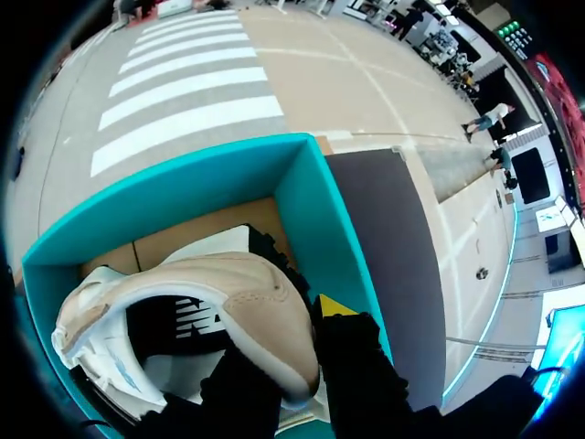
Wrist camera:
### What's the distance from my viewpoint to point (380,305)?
29.5cm

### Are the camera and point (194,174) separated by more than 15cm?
no

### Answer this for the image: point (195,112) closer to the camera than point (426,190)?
yes

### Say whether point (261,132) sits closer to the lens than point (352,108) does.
yes

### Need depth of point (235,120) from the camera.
105.7cm

